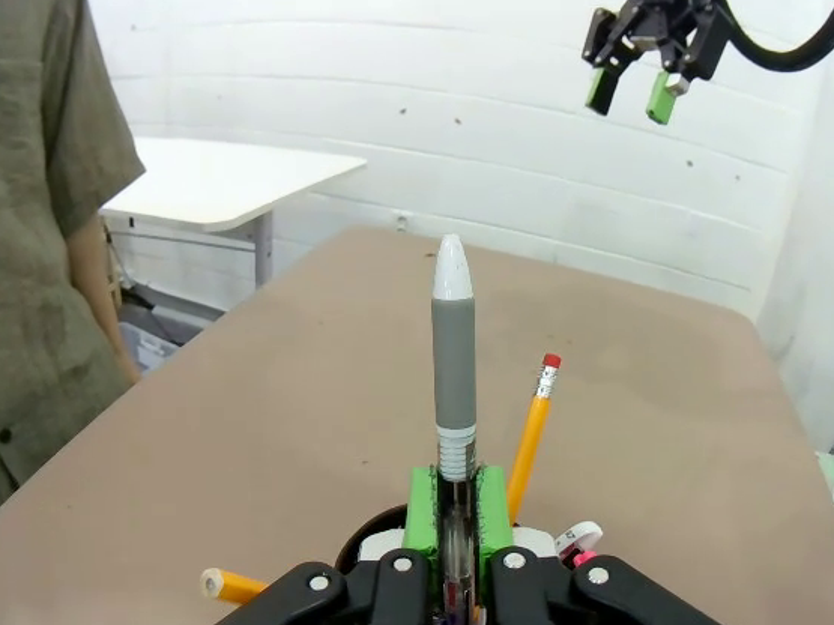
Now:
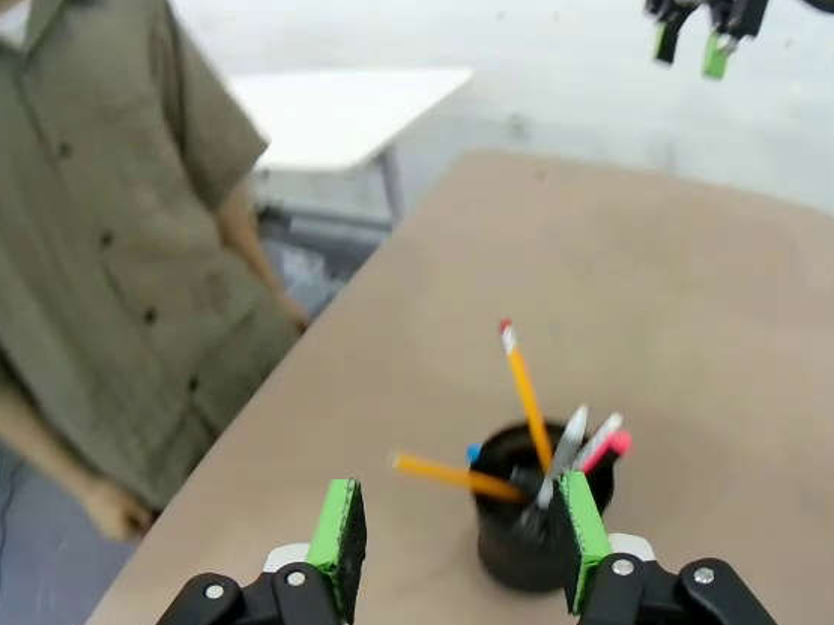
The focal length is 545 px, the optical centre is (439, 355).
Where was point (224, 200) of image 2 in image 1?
[82, 227]
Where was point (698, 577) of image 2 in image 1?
on the gripper
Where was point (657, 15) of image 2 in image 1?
[595, 61]
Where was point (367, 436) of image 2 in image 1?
[202, 518]
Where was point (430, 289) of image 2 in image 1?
[298, 353]
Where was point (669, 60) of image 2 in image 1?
[603, 111]
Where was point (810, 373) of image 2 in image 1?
[745, 467]
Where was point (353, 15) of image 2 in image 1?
[257, 94]
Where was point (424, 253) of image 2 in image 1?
[295, 315]
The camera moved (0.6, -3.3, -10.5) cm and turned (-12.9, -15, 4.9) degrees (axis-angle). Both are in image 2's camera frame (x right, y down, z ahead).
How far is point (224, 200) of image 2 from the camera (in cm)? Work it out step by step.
Same point in image 1: (82, 227)
Lens distortion: too large to triangulate
Depth ≈ 65.8 cm
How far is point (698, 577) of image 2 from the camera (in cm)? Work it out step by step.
Same point in image 1: it moves with the camera, so can't triangulate
Depth ≈ 9.4 cm
